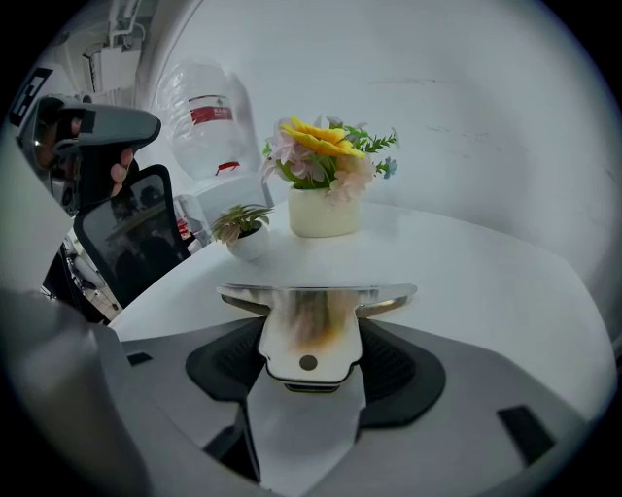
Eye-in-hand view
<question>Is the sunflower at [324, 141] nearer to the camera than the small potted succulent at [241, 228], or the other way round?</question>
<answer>sunflower</answer>
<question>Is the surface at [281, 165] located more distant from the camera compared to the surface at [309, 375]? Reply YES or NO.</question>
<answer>YES</answer>
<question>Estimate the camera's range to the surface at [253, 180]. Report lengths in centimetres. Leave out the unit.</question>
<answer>54.1</answer>
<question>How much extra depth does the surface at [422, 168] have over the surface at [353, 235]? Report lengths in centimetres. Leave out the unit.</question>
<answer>4.8</answer>
